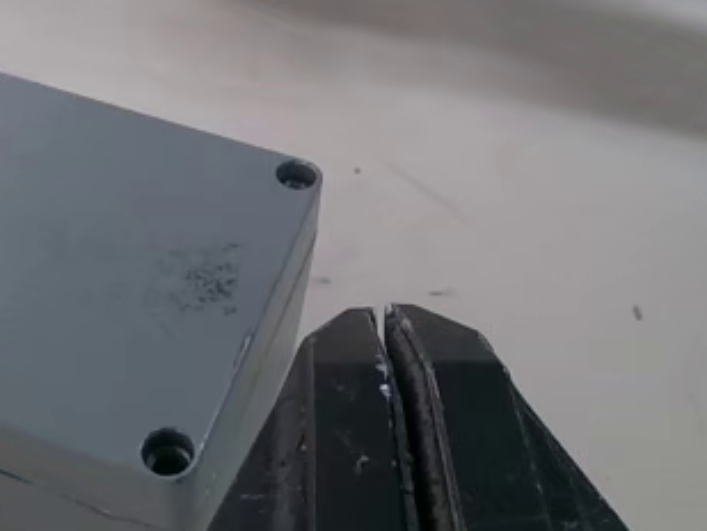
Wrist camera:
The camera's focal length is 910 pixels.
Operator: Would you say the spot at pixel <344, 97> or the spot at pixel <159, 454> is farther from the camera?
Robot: The spot at pixel <344, 97>.
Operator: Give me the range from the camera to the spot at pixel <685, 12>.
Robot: Maybe 34.3 cm.
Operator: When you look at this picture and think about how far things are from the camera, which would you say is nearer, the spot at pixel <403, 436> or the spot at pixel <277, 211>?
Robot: That's the spot at pixel <403, 436>.
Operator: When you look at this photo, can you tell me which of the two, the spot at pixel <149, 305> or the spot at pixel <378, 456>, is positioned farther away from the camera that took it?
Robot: The spot at pixel <149, 305>, it's more distant.
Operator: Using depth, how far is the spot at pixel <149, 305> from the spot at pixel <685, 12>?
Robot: I get 27.2 cm.
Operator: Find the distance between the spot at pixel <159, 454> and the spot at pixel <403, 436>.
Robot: It's about 6.8 cm.
